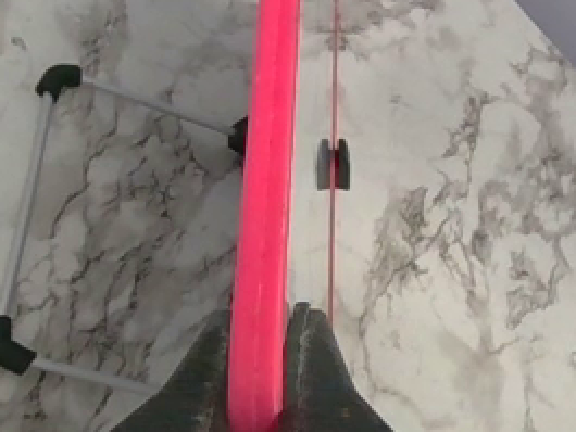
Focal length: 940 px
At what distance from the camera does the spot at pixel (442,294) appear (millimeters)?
549 millimeters
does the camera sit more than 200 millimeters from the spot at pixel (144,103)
Yes
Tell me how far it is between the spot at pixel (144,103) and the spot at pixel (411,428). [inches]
8.4 inches
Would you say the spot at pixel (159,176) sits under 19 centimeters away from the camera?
No
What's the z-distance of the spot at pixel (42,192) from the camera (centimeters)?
41.5 centimeters
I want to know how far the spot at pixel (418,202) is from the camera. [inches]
22.8 inches
